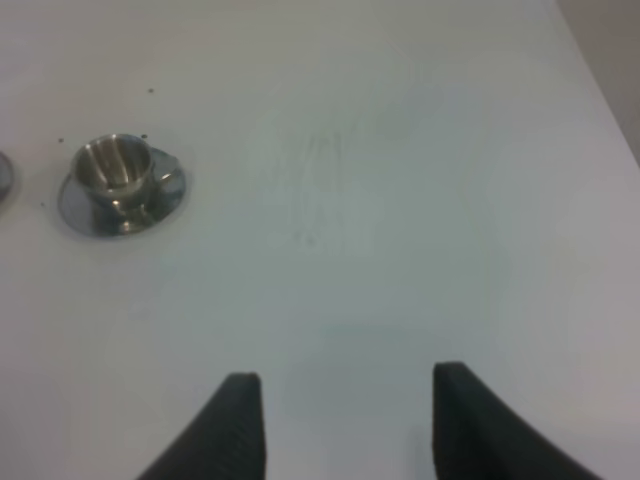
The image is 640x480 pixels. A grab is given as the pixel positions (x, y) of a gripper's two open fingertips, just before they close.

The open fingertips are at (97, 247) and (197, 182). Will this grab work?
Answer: No

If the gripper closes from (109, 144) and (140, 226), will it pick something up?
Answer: Yes

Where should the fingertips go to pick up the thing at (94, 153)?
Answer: [[60, 210], [158, 146]]

